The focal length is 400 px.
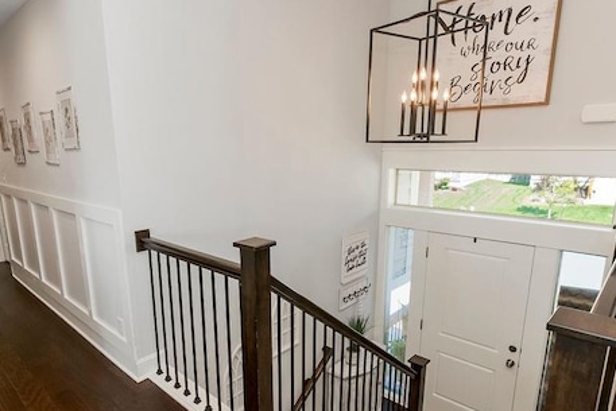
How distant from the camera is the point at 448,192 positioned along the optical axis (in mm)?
4257

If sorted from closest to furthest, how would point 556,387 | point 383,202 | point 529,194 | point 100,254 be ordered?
point 556,387
point 100,254
point 529,194
point 383,202

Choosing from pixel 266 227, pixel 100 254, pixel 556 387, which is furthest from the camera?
pixel 266 227

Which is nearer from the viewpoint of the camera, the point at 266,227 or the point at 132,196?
the point at 132,196

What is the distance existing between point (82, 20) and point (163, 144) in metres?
0.78

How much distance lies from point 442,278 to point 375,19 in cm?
265

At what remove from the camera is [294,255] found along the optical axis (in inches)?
138

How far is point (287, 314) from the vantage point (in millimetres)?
3447

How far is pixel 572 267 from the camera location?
365 centimetres

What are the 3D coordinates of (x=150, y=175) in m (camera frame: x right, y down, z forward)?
(-0.93, -0.17, 2.29)

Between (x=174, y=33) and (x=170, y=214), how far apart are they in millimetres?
1058

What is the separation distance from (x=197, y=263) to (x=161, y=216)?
64 cm

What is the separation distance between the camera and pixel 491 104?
3883 millimetres

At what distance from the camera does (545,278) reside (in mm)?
3689

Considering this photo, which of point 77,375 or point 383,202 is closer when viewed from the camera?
point 77,375

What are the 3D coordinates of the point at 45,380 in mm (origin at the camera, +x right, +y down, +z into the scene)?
(-1602, 1066, 2223)

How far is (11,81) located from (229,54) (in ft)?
6.55

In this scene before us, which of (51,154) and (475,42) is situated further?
(475,42)

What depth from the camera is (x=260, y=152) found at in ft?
9.93

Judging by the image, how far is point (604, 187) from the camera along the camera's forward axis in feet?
11.4

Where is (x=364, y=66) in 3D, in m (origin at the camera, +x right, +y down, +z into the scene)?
(0.52, -1.33, 4.09)

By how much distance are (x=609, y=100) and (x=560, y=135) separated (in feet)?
1.24

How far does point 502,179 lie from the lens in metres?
3.95
